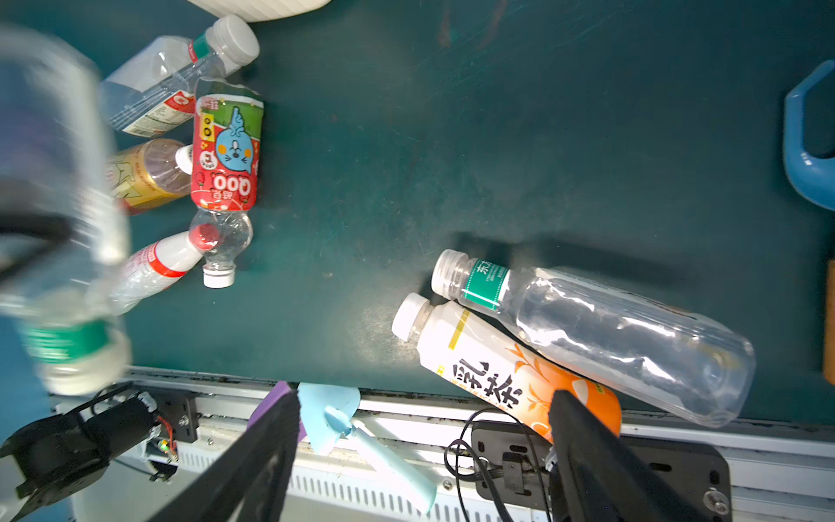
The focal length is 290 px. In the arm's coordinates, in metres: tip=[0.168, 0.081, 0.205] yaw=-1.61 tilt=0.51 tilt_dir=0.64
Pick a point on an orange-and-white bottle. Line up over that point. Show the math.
Orange-and-white bottle: at (488, 361)
Spot straight below the gripper: (478, 293)
Gap right in the image ≈ 0.009 m
Gap up in the image ≈ -0.051 m
Image right, in the arm's axes = (cos(yaw), sin(yaw)) = (cos(-1.61), sin(-1.61)) = (-0.039, -0.999)
Image up, in the arm's axes = (-sin(yaw), cos(yaw)) = (0.999, -0.039)
Move = gap right × image right + gap up × image up = 0.009 × (-0.039, -0.999) + (-0.051) × (0.999, -0.039) = (-0.051, -0.007) m
New position = tip + move = (0.168, 0.081) + (-0.051, -0.007) = (0.117, 0.074) m
Length of the move = √((-0.051)² + (-0.007)²) = 0.051 m
Lined up to begin with (within 0.02 m)? 0.051 ≥ 0.02, so no
